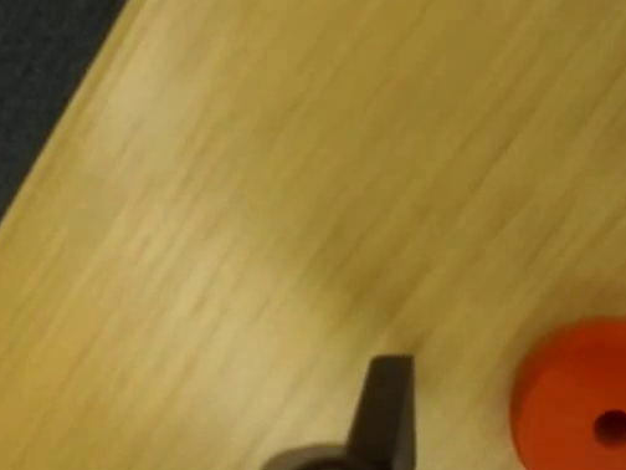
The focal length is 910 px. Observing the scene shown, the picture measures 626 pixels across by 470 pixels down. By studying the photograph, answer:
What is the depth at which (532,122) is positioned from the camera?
0.517 feet

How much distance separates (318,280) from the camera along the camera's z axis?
0.562ft

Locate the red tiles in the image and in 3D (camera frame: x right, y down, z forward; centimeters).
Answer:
[610, 415], at (5.4, 3.3, 16.0)

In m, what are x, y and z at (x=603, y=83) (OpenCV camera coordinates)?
(0.050, -0.027, 0.154)

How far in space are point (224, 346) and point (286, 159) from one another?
0.038m

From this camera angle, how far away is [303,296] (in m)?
0.173

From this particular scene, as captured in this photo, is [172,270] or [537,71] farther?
[172,270]

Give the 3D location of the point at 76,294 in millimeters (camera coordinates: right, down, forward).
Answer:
(-43, 11, 180)

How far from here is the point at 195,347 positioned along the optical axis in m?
0.179

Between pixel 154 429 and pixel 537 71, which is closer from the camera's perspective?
pixel 537 71

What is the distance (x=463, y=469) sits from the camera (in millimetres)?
176

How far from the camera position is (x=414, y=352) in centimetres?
17.2

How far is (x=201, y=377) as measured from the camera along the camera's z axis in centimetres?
18.0

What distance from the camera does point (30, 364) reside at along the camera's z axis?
7.27 inches

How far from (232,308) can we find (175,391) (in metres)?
0.020

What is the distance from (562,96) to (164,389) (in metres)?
0.093

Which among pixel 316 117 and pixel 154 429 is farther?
pixel 154 429
